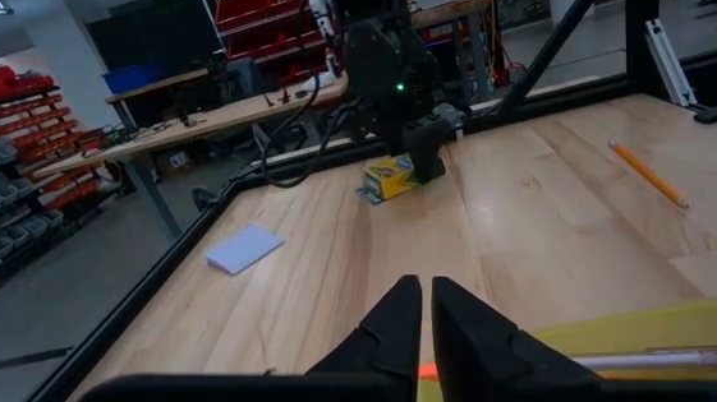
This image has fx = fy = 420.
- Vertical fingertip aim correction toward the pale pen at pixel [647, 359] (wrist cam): down
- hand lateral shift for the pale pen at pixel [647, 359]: right 139 mm
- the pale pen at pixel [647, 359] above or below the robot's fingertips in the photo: below
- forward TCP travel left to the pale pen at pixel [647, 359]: 105 mm
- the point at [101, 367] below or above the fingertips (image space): below
